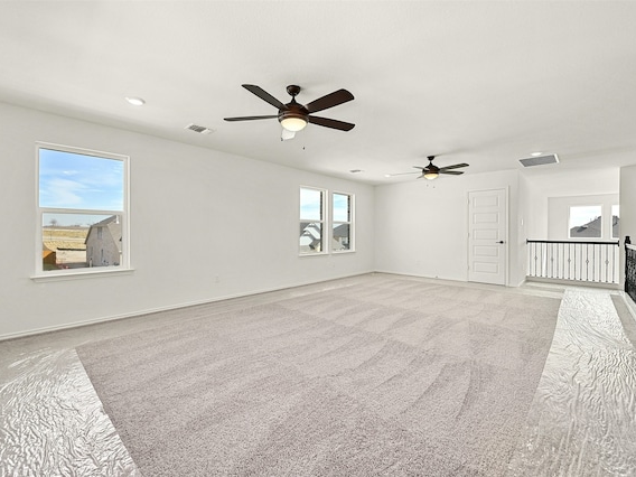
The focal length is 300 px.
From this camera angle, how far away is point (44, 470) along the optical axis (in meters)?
1.55

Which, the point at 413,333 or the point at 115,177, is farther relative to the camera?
the point at 115,177

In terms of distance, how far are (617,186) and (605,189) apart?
0.53 m

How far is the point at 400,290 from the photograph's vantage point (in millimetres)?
6186

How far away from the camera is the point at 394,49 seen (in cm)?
235

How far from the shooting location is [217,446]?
1709 mm

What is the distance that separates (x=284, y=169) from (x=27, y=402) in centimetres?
529

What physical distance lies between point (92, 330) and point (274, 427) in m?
3.10

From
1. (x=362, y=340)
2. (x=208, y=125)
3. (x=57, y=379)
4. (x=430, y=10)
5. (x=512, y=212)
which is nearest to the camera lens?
(x=430, y=10)

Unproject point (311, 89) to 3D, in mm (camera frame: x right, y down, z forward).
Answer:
(-59, -1450, 2957)

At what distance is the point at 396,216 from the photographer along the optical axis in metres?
8.63

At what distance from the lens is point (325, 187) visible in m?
7.52

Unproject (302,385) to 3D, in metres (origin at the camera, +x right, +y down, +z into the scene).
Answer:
(-0.12, 1.15, 2.37)

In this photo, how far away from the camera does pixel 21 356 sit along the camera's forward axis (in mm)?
2933

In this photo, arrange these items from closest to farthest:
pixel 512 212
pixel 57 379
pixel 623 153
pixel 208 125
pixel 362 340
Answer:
pixel 57 379
pixel 362 340
pixel 208 125
pixel 623 153
pixel 512 212

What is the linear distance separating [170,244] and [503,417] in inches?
180

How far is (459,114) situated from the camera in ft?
12.0

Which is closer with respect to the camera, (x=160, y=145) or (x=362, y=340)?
(x=362, y=340)

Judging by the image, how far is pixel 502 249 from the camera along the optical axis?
6.86 metres

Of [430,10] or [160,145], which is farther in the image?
[160,145]

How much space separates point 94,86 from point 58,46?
0.68 meters

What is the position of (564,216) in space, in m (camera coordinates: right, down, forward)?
(8.36, -0.74, 10.35)

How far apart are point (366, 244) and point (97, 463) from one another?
307 inches
